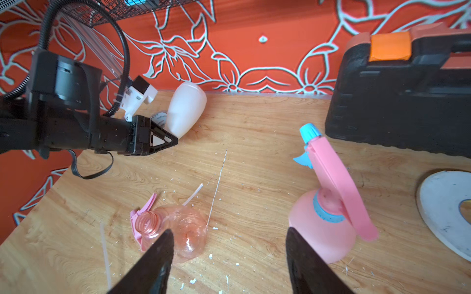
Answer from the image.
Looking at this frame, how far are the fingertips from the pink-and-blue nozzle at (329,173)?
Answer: Approx. 9.0cm.
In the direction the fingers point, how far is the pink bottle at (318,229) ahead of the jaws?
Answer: Approx. 6.0cm.
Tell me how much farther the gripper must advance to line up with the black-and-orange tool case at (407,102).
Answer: Approx. 15.4cm.
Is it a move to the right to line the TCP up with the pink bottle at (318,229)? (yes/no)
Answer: Yes.
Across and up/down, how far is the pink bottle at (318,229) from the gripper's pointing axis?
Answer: Right by 9.5cm / down by 7.1cm.
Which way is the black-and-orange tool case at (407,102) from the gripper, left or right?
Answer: Right.
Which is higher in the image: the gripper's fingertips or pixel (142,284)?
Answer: The gripper's fingertips.
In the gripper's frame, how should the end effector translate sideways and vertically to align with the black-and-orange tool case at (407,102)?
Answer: Right by 23.0cm / up by 3.7cm.
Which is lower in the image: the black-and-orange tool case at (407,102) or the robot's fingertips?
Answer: The robot's fingertips.
